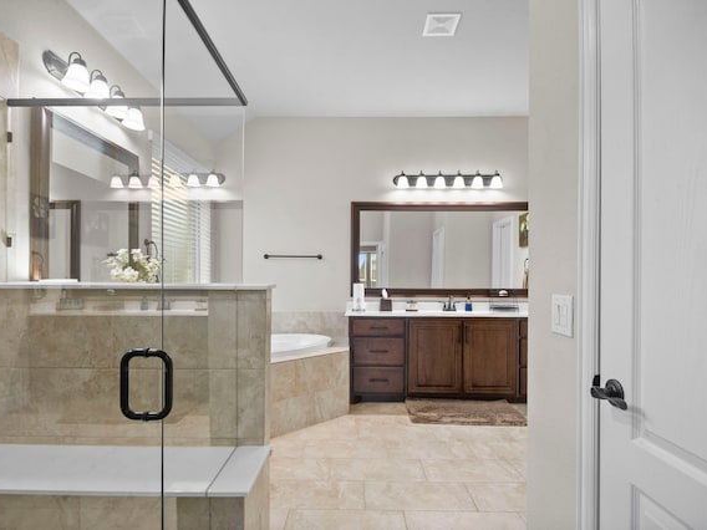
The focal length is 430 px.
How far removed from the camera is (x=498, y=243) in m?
4.41

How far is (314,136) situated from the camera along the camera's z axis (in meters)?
4.38

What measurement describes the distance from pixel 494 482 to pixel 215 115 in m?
2.54

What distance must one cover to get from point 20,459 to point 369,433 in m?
2.33

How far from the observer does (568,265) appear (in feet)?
3.93

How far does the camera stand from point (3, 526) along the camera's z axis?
117 cm

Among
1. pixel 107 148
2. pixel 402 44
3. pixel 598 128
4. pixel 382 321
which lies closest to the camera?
pixel 598 128

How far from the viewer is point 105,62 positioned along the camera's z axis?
1278 millimetres

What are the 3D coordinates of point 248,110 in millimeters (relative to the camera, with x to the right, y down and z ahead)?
(-1032, -1517, 4162)

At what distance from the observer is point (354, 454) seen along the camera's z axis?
9.13ft

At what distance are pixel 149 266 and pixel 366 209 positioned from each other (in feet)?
10.3

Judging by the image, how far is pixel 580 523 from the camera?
111 centimetres

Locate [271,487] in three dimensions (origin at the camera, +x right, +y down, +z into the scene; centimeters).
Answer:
(-45, 124, 237)

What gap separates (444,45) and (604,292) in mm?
2515

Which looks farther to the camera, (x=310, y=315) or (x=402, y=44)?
(x=310, y=315)

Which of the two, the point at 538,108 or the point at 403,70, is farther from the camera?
the point at 403,70

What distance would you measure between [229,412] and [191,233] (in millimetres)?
786

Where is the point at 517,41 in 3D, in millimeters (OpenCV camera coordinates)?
(1117, -1527, 2939)

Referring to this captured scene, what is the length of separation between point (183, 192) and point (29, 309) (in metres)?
0.76

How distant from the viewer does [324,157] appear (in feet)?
14.4

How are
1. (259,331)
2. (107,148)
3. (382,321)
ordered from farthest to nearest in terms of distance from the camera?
1. (382,321)
2. (259,331)
3. (107,148)

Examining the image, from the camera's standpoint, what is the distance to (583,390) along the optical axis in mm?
1106
